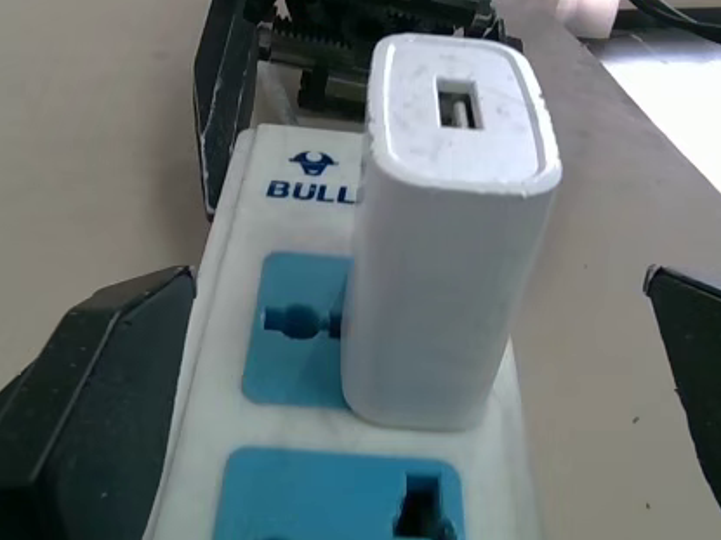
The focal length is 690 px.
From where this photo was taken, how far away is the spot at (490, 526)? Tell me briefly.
From the viewpoint of this photo, the spot at (490, 526) is 3.8 in away.
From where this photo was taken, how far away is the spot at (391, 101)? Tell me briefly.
From the viewpoint of this photo, the spot at (391, 101) is 3.7 in away.
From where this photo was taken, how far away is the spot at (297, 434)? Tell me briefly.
From the viewpoint of this photo, the spot at (297, 434) is 4.0 in away.
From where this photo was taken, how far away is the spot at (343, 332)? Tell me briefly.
From the viewpoint of this photo, the spot at (343, 332) is 4.2 in away.
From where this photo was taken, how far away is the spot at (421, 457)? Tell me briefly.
From the viewpoint of this photo, the spot at (421, 457) is 4.0 in away.
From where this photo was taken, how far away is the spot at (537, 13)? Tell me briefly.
From the viewpoint of this photo, the spot at (537, 13) is 11.9 in away.
